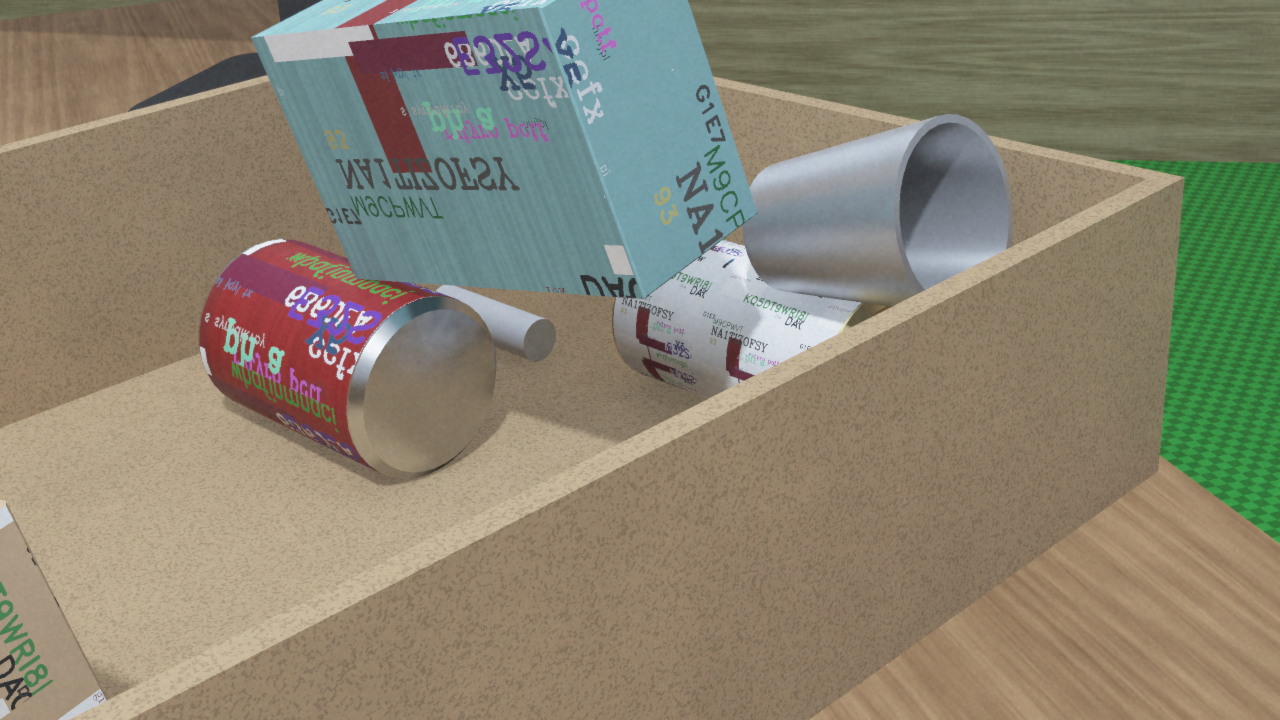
| lens-to-can at (x=348, y=357) distance | 26.1 inches |
| closer to viewer the cylinder at (x=509, y=325) vs the surface at (x=692, y=513) | The surface at (x=692, y=513) |
| viewer distance to the box at (x=511, y=139) | 22.9 inches |
| the surface at (x=535, y=700) camera distance | 17.8 inches |
